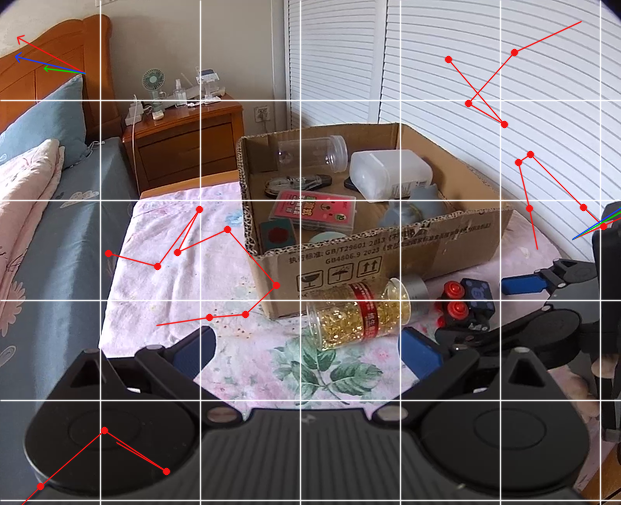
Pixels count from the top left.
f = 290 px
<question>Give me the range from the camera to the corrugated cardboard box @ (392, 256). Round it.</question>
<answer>22 centimetres</answer>
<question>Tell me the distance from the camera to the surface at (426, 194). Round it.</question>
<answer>27 centimetres</answer>
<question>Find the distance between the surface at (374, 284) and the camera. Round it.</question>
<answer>22 centimetres</answer>
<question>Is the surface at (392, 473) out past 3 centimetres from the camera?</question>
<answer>yes</answer>
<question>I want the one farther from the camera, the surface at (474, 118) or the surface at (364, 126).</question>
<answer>the surface at (474, 118)</answer>
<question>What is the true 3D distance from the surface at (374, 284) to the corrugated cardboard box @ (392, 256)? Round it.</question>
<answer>3 centimetres</answer>
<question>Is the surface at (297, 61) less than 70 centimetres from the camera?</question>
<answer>no</answer>
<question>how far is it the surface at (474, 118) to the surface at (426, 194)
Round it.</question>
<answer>39 centimetres</answer>
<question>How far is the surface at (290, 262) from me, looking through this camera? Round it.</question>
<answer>19 centimetres</answer>
